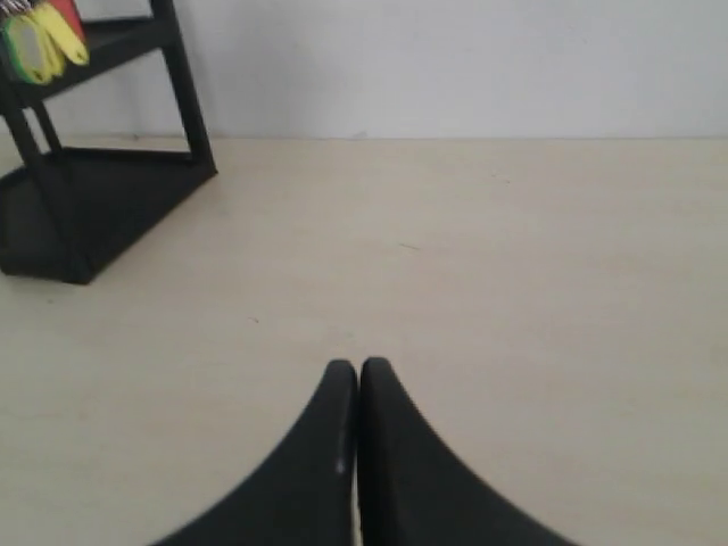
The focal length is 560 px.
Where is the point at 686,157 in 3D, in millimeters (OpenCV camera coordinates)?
(326, -94, 569)

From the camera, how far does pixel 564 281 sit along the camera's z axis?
0.427 m

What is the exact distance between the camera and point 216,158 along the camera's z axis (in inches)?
28.19

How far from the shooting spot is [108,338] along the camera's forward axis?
0.433 metres

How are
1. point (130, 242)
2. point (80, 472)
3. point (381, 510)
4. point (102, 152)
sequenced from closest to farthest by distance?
1. point (381, 510)
2. point (80, 472)
3. point (130, 242)
4. point (102, 152)

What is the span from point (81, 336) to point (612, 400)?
381mm

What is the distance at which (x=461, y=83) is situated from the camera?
2.091 ft

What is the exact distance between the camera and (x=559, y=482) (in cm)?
29.1

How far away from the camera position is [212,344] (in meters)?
0.413

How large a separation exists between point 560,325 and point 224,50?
0.527m

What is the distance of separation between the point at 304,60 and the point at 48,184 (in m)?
0.333

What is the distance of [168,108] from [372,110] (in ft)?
0.960

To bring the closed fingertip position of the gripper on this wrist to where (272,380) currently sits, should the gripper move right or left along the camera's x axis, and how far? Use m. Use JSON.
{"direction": "left", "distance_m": 0.059}

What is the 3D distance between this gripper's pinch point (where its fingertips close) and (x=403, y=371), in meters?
0.254

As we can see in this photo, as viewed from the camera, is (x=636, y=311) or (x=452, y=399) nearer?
(x=452, y=399)

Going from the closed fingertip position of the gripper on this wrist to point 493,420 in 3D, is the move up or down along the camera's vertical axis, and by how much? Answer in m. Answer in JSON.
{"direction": "down", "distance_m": 0.067}

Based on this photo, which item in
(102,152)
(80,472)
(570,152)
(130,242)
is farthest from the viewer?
(102,152)

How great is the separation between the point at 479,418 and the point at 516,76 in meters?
0.418

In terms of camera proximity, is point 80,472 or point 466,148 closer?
point 80,472

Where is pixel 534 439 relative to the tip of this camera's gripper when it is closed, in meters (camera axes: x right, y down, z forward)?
(0.096, 0.073, 0.194)

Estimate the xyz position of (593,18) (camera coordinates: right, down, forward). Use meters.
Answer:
(0.229, -0.230, 0.562)

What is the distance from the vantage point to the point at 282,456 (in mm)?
79

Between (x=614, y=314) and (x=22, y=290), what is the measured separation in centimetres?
49.1

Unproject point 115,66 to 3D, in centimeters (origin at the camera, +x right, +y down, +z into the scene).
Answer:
(-21.9, -16.3, 50.2)

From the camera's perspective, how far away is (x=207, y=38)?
2.273 feet

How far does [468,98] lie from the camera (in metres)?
0.645

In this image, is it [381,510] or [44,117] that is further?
[44,117]
